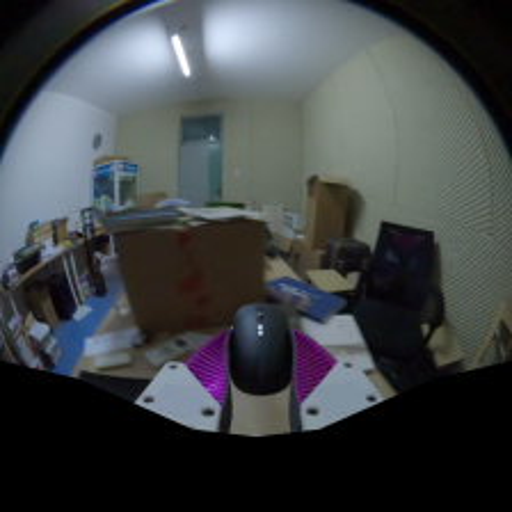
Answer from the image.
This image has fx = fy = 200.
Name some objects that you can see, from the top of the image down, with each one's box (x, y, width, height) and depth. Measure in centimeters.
large cardboard box: [306, 176, 44, 73], 196.3 cm
white paper: [178, 208, 83, 11], 54.2 cm
large cardboard box: [117, 219, 148, 115], 48.5 cm
black office chair: [352, 222, 91, 169], 104.8 cm
large cardboard box: [288, 238, 37, 43], 249.4 cm
blue book: [267, 277, 80, 45], 62.0 cm
white paper: [299, 315, 67, 32], 51.4 cm
white paper: [85, 327, 54, 30], 44.4 cm

